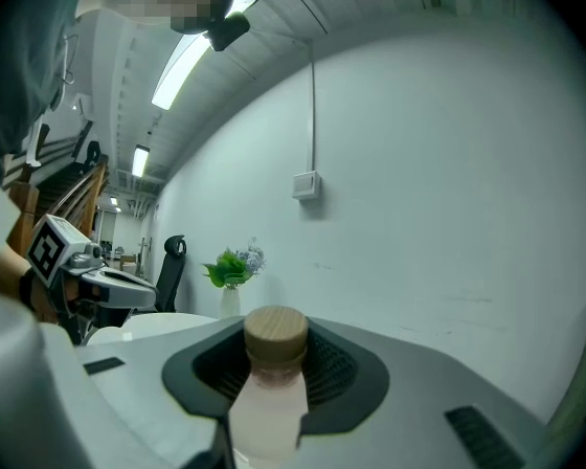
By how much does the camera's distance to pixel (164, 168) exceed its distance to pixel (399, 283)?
2631 millimetres, approximately.
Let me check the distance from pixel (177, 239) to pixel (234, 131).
They're about 989 millimetres apart.
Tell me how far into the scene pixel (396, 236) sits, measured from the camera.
385 millimetres from the camera.
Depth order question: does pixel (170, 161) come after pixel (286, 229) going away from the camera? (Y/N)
Y.
